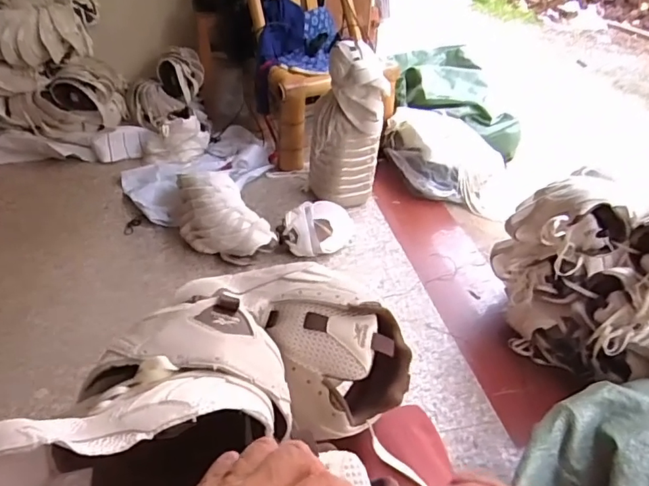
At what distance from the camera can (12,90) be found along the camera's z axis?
1.669m

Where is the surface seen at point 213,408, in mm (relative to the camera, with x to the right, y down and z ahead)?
(-66, 99, 302)

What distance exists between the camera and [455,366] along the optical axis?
1107mm

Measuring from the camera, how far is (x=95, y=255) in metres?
1.373

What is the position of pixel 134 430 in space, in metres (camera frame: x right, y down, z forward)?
(-0.103, 0.102, 0.275)

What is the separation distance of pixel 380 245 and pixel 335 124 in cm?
36.7

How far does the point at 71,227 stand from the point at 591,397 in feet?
4.461

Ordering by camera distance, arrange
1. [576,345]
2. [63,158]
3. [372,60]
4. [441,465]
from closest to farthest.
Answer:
[441,465], [576,345], [372,60], [63,158]

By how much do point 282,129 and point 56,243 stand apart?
76.7cm

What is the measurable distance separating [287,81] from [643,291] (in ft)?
3.752

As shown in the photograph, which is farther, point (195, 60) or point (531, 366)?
point (195, 60)

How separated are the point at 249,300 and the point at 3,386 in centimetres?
86.0

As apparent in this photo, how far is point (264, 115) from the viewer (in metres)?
1.809

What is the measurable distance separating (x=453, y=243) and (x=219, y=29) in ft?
4.139

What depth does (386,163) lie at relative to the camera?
6.019ft

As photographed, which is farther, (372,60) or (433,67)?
(433,67)

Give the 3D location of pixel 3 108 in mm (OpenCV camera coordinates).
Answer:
(-1079, -453, 1698)

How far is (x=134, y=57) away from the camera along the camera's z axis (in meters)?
2.011

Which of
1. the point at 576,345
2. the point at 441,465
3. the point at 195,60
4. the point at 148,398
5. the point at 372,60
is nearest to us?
the point at 148,398

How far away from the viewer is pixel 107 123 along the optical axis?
5.891 ft

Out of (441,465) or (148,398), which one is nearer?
(148,398)

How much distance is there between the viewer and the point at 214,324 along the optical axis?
1.225 ft

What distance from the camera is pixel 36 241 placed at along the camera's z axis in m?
1.414
